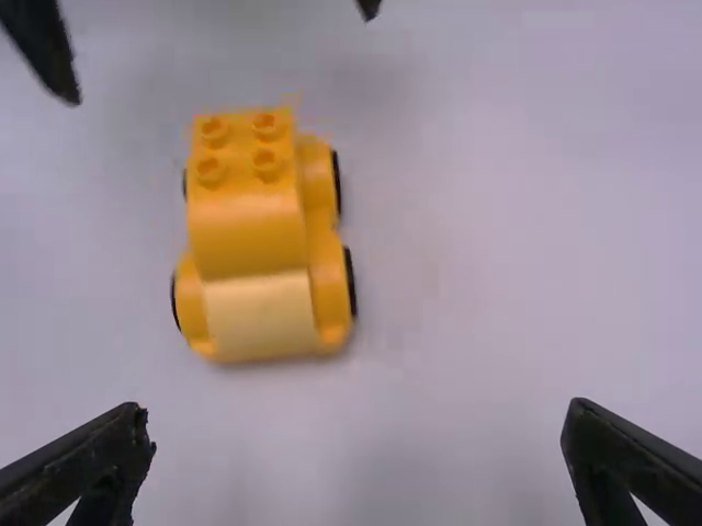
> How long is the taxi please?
about 0.087m
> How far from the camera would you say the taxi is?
about 0.126m
